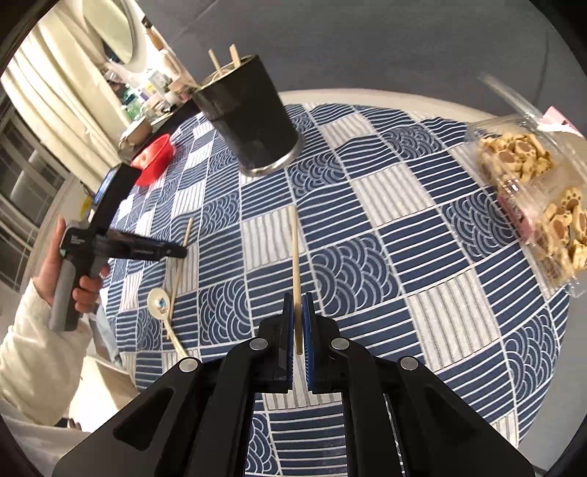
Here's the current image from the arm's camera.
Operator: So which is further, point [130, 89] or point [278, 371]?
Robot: point [130, 89]
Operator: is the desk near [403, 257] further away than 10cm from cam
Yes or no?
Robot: yes
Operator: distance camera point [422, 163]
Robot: 23.2cm
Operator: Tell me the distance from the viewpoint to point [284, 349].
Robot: 7.4cm
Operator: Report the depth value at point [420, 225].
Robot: 19.9cm
